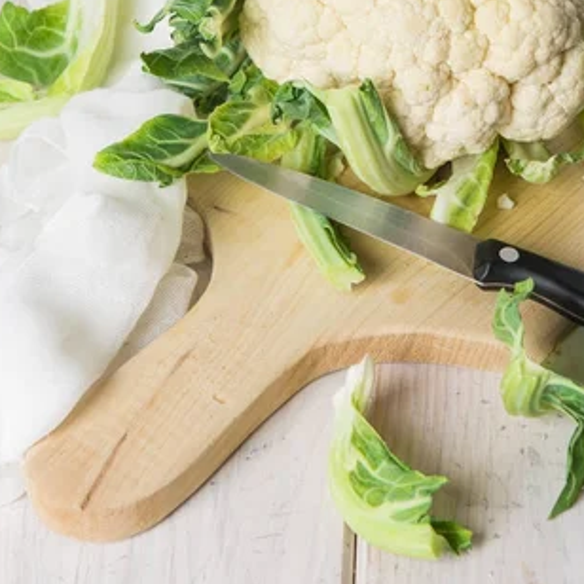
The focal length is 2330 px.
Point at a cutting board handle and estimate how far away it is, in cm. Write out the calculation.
Location: (184, 389)
Edge pixels: (59, 529), (298, 245)
Apparent span = √((298 − 59)² + (529 − 245)²) = 371 px
Actual span ≈ 13.0 cm
Distance from the camera = focal length × actual span / apparent span = 2330 × 13.0 / 371 = 81.6 cm
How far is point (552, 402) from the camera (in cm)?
81.1
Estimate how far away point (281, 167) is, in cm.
87.0
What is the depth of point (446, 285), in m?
0.848
